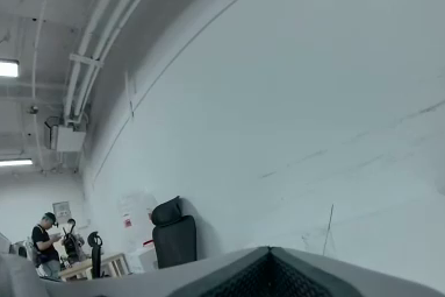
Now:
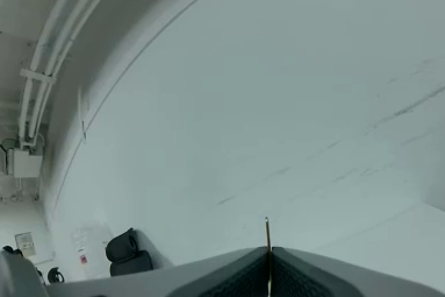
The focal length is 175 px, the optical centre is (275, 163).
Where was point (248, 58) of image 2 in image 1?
[293, 54]
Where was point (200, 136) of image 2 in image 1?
[248, 120]
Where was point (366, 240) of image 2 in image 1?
[384, 219]
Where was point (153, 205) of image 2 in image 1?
[201, 177]
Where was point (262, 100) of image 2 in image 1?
[304, 92]
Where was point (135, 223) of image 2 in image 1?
[180, 191]
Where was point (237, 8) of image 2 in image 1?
[282, 6]
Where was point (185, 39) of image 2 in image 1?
[234, 32]
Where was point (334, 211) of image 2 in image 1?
[359, 191]
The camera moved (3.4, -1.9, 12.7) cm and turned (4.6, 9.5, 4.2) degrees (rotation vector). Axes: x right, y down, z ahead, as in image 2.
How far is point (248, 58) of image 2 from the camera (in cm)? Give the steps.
In image 1: (293, 54)
Lens distortion: too large to triangulate
Estimated depth ≈ 66.0 cm
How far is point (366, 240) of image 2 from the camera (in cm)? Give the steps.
In image 1: (384, 219)
Lens distortion: too large to triangulate
Estimated depth ≈ 52.4 cm
